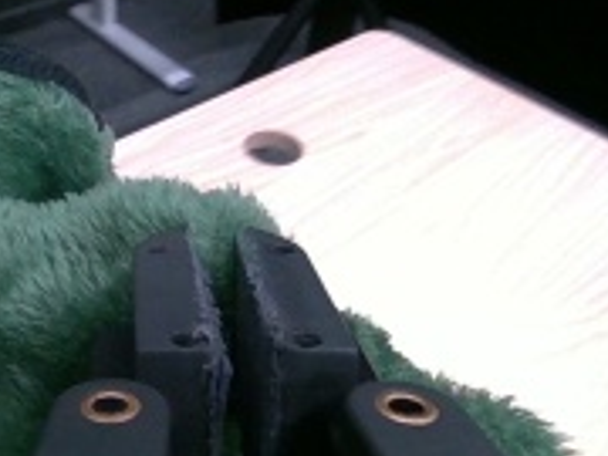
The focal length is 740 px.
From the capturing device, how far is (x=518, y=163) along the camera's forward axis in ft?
2.190

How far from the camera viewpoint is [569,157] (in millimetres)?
686

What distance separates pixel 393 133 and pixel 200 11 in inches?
65.89

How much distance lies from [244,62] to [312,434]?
199.6 cm

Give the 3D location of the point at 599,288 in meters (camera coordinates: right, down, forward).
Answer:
(0.202, 0.043, 0.568)

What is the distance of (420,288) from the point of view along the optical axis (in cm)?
53.4

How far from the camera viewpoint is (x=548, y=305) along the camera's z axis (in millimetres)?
545

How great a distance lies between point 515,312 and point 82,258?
455 mm

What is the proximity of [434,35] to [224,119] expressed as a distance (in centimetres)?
148.8

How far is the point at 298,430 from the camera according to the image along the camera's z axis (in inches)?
3.22

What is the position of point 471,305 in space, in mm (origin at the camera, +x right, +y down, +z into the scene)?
(109, 53, 530)

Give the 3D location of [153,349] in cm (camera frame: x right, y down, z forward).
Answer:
(-1.6, 1.3, 7.8)

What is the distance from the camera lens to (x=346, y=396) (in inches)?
3.07

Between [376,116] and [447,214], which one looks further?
[376,116]

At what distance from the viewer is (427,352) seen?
0.492m

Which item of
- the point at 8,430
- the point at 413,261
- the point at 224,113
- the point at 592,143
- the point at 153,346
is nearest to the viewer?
the point at 153,346

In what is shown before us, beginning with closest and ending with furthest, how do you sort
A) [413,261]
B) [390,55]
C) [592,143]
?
1. [413,261]
2. [592,143]
3. [390,55]

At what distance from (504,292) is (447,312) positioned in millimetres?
51

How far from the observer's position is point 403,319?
510 millimetres

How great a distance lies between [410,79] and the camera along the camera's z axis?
0.745 meters

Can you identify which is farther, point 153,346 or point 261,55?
point 261,55

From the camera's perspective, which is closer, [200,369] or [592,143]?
[200,369]

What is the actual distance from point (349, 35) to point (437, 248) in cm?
137.8
